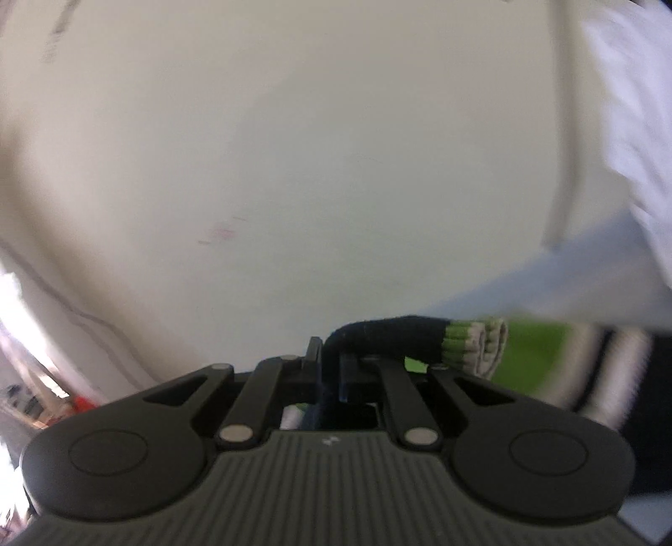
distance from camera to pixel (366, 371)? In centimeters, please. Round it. Around 10 cm.
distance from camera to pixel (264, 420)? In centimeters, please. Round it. Around 6 cm.
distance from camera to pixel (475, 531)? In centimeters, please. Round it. Around 3 cm.
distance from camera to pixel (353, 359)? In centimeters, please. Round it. Around 11 cm.
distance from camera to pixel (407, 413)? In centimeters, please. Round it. Around 7 cm.
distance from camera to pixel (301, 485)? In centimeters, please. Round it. Around 4 cm.
